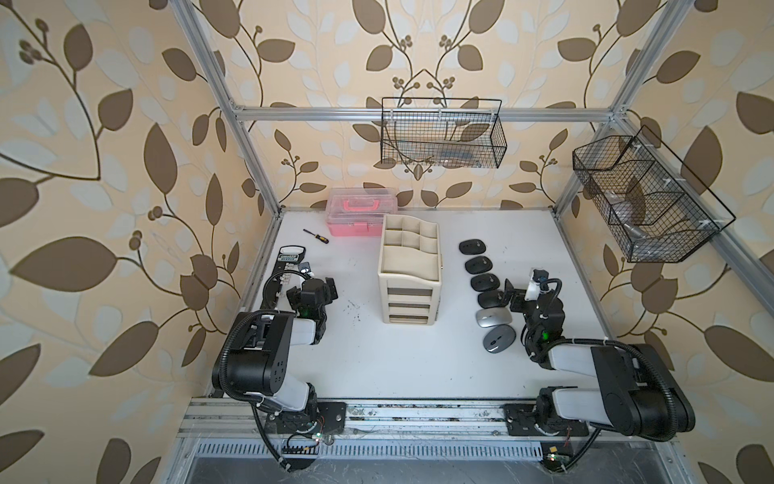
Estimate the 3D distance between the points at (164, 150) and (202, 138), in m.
0.147
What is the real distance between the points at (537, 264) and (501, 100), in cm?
57.2
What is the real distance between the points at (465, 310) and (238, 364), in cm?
67.6
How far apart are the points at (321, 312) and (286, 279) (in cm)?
30.3
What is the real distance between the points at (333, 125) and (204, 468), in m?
0.990
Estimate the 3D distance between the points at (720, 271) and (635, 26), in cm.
64.8
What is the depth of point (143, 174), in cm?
64.4
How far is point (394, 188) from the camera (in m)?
1.157
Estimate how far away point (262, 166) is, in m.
1.117
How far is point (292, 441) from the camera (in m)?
0.738
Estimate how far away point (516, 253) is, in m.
1.091
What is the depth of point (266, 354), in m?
0.472
